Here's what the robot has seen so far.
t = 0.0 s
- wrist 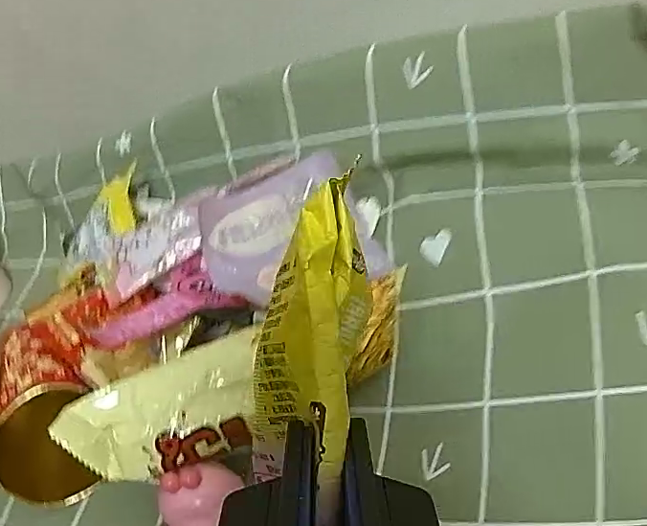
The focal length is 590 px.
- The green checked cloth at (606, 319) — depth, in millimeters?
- 209 mm.
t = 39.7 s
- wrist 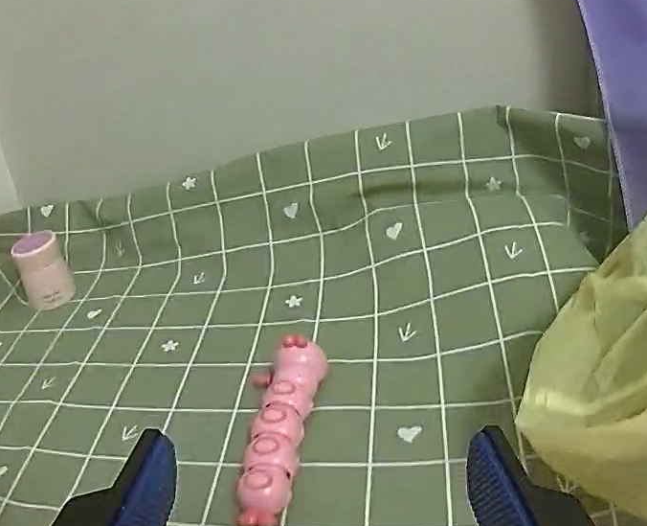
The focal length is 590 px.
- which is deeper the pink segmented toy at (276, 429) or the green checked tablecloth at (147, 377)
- The green checked tablecloth.
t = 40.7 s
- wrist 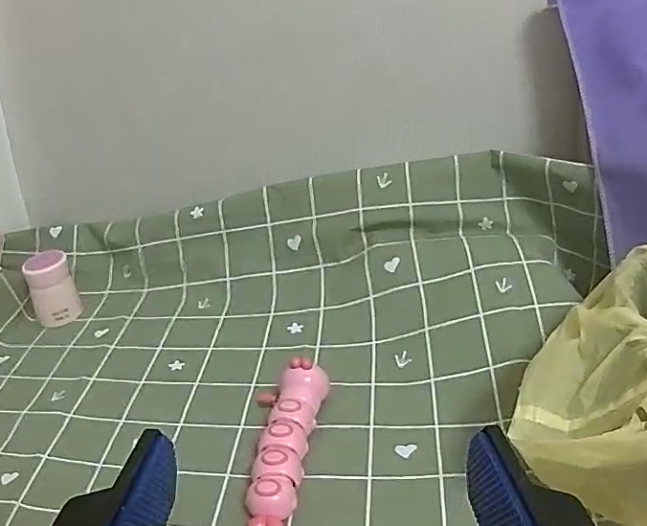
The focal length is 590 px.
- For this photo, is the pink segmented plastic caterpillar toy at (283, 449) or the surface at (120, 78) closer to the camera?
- The pink segmented plastic caterpillar toy at (283, 449).
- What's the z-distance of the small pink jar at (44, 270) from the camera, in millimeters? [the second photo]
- 526 mm.
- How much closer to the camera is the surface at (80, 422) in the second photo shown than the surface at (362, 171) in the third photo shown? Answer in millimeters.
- 154 mm.
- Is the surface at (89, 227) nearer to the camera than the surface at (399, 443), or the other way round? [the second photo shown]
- The surface at (399, 443).
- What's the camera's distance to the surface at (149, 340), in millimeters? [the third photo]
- 528 mm.
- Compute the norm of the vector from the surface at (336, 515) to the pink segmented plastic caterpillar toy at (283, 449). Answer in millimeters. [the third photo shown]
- 54 mm.
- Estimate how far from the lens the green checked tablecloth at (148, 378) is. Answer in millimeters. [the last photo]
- 477 mm.
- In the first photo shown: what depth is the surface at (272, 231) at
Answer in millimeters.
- 262 mm.
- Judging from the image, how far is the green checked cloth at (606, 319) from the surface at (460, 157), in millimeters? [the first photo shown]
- 102 mm.
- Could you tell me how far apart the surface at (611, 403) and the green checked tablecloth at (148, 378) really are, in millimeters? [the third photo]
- 359 mm.
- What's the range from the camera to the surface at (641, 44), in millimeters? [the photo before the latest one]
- 400 mm.
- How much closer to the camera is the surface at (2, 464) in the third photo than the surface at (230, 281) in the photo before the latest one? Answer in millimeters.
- 153 mm.
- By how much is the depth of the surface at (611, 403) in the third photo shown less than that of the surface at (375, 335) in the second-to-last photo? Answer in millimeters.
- 160 mm.
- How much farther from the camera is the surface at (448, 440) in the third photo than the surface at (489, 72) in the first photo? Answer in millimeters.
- 138 mm.
